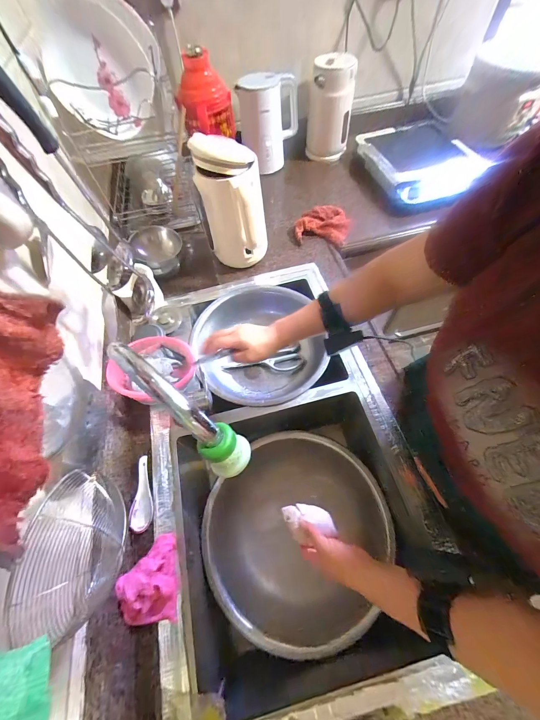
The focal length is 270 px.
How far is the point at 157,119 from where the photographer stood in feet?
2.055

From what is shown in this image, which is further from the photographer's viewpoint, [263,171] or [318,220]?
[263,171]

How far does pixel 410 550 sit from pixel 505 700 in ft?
0.591

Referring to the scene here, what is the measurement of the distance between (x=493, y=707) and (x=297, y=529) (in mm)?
320

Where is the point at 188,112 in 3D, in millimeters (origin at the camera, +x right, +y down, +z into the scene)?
(-195, -592, 654)

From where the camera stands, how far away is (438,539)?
1.437 ft

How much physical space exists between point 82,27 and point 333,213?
0.667 m

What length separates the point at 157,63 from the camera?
74.2 centimetres

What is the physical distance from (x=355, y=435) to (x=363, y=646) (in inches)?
13.61

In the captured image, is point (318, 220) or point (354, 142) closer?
point (318, 220)

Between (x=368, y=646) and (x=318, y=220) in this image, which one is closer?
(x=368, y=646)

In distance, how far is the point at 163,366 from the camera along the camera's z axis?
600 millimetres

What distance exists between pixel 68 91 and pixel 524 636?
43.56 inches

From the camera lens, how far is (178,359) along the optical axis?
24.92 inches

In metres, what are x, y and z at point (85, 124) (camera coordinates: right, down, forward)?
(-0.418, -0.532, 0.620)

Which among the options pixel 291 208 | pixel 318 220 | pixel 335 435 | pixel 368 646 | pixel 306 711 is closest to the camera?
pixel 306 711

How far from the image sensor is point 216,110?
684 mm

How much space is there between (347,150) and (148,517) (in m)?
1.315

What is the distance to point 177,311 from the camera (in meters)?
0.709

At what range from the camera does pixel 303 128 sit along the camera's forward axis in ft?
3.251

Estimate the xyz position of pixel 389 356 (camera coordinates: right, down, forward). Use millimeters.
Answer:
(278, -7, 635)

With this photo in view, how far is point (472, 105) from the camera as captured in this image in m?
0.911

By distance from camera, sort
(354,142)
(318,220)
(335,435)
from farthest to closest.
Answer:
(354,142), (318,220), (335,435)
